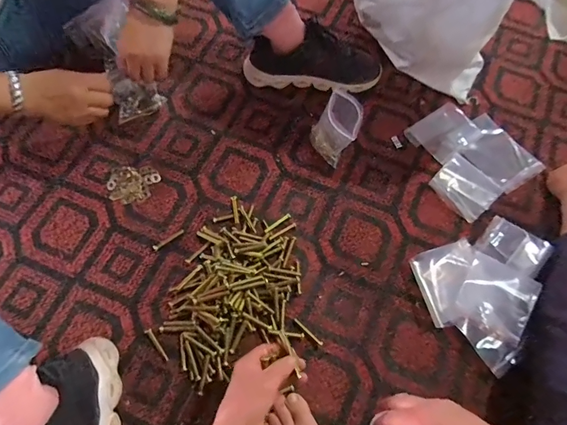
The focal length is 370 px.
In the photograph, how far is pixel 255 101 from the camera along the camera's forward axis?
2.341ft

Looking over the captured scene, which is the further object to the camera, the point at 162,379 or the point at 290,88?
the point at 290,88

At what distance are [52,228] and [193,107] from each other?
32.6 cm

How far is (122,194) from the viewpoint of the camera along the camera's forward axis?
613 mm

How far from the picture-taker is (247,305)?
0.54 m

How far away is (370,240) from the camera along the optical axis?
616 millimetres

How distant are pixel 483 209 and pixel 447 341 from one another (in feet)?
0.77

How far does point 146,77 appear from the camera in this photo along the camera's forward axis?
0.56 metres

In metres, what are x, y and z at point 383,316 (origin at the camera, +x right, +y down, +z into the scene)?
(0.153, 0.160, 0.572)

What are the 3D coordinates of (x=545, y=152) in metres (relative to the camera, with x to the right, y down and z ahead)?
(0.505, -0.116, 0.731)

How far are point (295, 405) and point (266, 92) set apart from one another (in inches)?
21.41

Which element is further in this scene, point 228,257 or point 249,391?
point 228,257

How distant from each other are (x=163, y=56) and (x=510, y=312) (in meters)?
0.64

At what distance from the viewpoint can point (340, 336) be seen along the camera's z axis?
557 mm

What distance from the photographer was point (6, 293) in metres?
0.54

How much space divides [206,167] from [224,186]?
0.05 metres

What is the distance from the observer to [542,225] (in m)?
0.63

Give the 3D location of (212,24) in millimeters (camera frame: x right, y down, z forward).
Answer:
(-152, -399, 782)

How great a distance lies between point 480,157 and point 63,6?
0.78 meters

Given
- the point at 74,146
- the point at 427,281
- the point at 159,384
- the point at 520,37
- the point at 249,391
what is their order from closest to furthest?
the point at 249,391
the point at 159,384
the point at 427,281
the point at 74,146
the point at 520,37

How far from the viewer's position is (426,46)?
697 millimetres

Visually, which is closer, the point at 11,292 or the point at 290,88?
the point at 11,292

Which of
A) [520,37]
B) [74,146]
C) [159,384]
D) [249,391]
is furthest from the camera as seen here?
[520,37]
